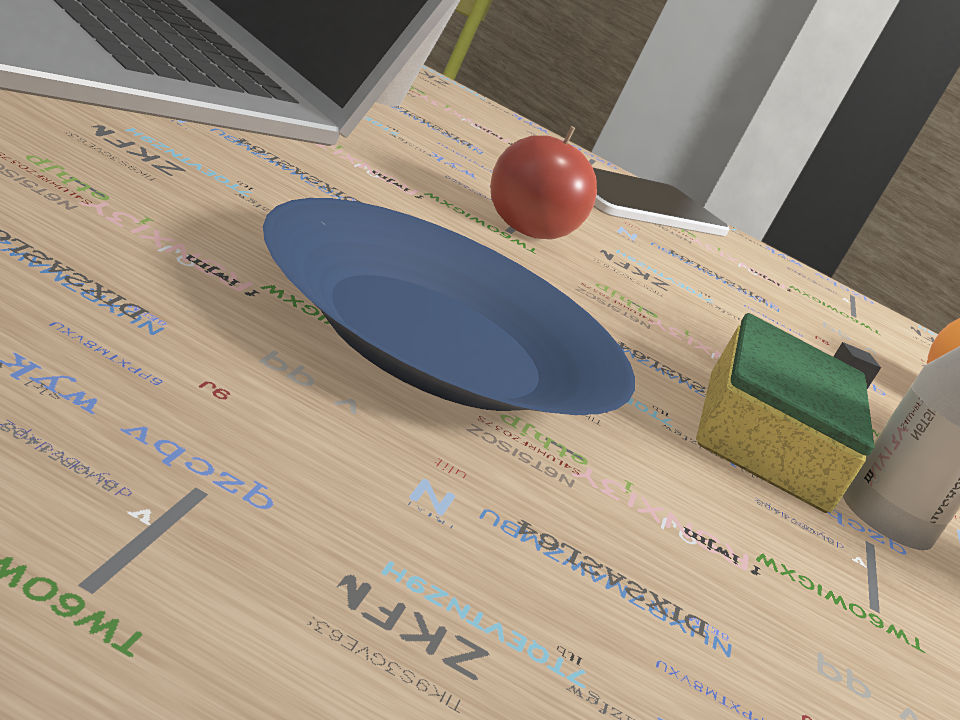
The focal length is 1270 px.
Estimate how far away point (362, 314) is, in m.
0.52
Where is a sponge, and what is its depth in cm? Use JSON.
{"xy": [787, 414], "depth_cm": 55.2}
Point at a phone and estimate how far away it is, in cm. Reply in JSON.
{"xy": [653, 204], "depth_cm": 90.5}
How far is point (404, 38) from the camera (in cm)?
71.1
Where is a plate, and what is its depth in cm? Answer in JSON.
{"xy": [447, 310], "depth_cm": 56.7}
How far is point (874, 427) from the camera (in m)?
0.70
